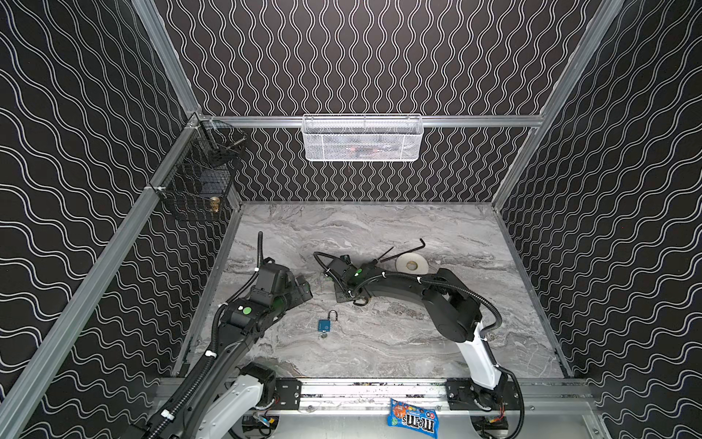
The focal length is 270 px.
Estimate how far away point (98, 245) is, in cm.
58.0
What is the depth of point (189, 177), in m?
0.927
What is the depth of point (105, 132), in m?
0.599
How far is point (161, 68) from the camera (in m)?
0.792
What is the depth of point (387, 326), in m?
0.880
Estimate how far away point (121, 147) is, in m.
0.640
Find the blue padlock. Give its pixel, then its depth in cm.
(324, 325), 87.1 cm
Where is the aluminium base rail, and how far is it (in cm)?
(324, 396), 76.9 cm
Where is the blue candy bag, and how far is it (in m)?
(399, 412), 0.720 m
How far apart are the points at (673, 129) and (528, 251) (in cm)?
56.2
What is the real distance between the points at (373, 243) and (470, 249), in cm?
38.0
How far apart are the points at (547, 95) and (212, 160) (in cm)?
113.6
